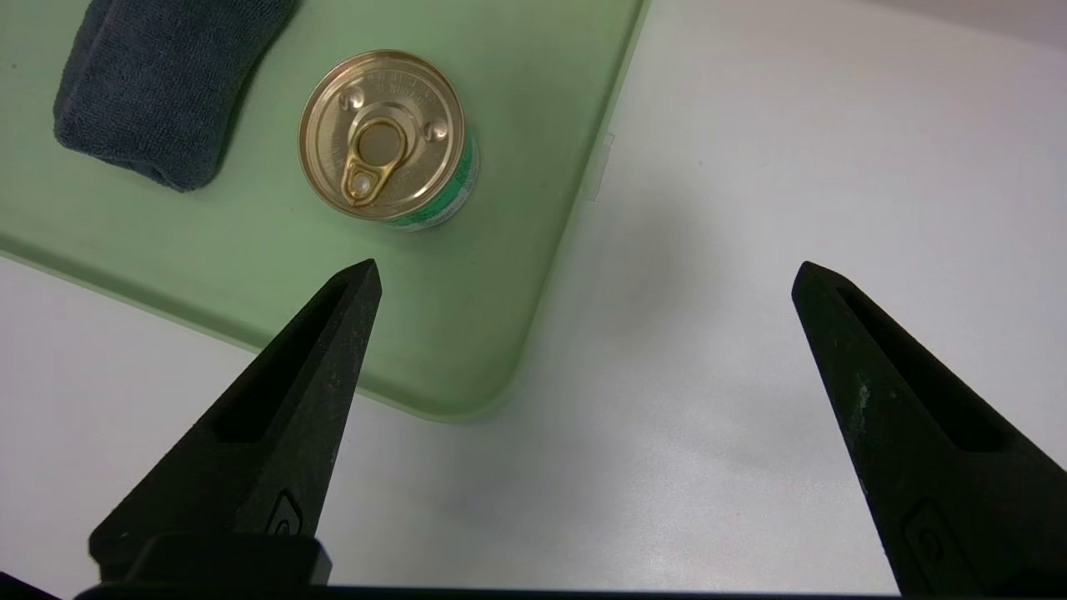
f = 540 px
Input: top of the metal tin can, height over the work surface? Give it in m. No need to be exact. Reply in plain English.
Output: Its top is 0.04 meters up.
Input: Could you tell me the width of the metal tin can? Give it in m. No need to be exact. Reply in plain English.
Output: I'd estimate 0.07 meters.
